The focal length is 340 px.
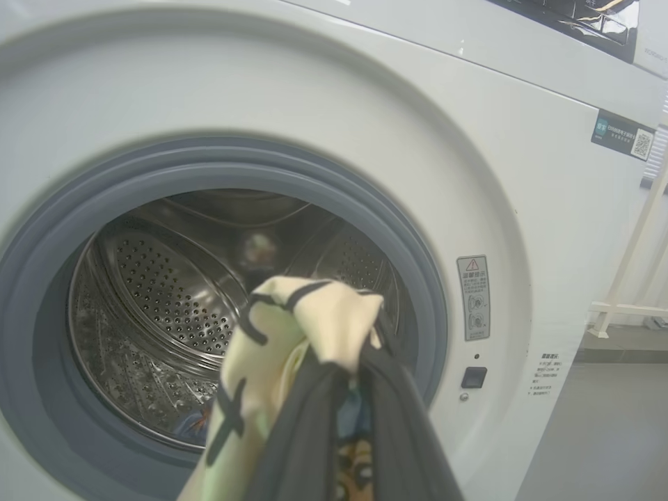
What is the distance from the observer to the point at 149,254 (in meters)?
0.540

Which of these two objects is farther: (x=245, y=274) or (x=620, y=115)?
(x=245, y=274)

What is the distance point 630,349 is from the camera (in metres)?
1.238

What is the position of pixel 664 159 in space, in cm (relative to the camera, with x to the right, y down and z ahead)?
(110.5, -30.5, 101.8)

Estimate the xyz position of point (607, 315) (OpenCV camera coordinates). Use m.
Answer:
(1.092, 0.263, 1.263)

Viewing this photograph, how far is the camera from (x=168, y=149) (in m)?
0.195

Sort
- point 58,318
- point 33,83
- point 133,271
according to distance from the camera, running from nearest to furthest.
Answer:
point 33,83 → point 58,318 → point 133,271

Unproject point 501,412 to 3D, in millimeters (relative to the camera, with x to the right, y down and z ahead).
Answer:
(155, 151, 305)

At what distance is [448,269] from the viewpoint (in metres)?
0.261

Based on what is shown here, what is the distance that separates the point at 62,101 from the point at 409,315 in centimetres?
26.5

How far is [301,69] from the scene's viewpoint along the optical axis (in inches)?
7.57

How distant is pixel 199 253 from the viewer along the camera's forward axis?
0.545 metres

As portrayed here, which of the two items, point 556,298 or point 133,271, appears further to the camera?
point 133,271

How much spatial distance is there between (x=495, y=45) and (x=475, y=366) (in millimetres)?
254

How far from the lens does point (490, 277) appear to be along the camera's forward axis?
271mm

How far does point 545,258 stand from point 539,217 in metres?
0.036

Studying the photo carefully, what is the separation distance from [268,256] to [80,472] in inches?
13.74

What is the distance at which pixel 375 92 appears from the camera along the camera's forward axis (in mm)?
203

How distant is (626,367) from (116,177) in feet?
5.624

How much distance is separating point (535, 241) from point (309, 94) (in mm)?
194

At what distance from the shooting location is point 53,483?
250mm

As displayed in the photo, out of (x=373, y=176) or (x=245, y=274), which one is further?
(x=245, y=274)

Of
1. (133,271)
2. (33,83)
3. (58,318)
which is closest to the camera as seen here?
(33,83)
